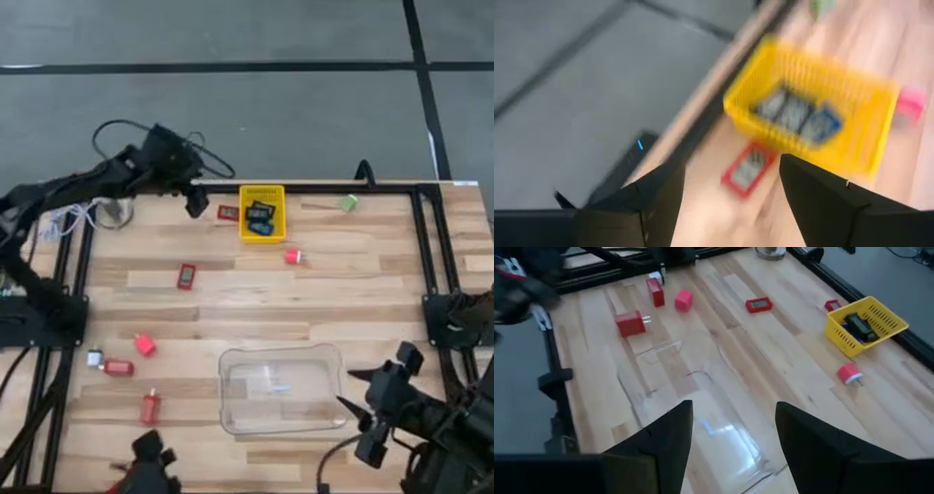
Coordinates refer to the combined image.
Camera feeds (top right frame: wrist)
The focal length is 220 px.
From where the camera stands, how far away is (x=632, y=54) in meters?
1.370

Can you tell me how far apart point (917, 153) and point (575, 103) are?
1395 millimetres

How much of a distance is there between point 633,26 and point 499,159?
3.495 feet

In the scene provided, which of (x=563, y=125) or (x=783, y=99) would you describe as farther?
(x=563, y=125)

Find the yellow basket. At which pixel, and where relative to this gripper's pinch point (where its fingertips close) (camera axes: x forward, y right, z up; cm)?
[855, 141], offset (13.9, 14.7, 0.2)

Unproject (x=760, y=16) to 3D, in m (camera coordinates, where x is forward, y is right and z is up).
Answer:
(0.356, 0.072, 0.177)

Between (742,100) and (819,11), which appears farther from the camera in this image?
(819,11)

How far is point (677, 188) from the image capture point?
0.292 ft

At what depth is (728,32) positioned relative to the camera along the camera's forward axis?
1434 mm

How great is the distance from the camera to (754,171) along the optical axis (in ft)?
0.799

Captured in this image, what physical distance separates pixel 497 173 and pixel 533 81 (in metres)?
0.558

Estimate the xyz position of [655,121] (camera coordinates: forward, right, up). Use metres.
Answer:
(1.143, -0.307, 0.020)

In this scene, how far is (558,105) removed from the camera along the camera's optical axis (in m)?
1.214

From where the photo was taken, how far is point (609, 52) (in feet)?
4.566

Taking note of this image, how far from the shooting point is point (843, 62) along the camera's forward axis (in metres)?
0.323

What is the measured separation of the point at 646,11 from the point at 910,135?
1.705 meters

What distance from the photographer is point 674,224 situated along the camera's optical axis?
0.291 feet
